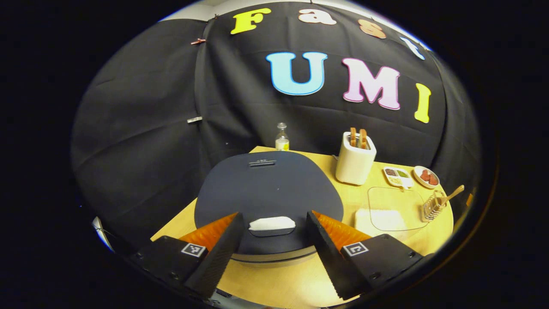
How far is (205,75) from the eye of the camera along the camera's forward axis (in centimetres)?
67.8

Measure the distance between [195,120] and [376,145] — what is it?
112.8 centimetres

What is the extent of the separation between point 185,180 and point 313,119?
0.89 m

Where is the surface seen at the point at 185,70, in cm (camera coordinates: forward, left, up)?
(55.0, 57.6, 62.7)

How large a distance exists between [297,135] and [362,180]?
0.44 metres

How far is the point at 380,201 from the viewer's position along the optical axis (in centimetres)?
35.5

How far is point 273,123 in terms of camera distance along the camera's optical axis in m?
0.74

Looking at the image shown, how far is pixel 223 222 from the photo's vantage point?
119 mm

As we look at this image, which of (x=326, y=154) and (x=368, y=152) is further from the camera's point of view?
(x=326, y=154)

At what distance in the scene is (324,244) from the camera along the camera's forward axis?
0.08 m

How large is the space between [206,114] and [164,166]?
0.47 meters

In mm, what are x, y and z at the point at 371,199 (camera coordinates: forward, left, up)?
(373, -336, -171)

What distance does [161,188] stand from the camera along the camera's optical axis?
22.22 inches

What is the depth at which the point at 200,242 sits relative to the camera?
75 millimetres

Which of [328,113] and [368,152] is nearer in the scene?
[368,152]

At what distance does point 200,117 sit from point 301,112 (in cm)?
65.0

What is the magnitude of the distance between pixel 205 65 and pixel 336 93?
2.817ft

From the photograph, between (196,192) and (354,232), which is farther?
(196,192)

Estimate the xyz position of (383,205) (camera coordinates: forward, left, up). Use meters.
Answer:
(0.334, -0.371, -0.189)

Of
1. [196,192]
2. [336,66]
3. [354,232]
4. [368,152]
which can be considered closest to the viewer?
[354,232]

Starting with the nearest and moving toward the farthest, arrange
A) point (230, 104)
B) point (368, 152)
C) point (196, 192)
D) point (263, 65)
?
point (368, 152) → point (263, 65) → point (230, 104) → point (196, 192)

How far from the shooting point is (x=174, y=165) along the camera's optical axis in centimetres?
65.9

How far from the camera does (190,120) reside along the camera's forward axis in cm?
72.2
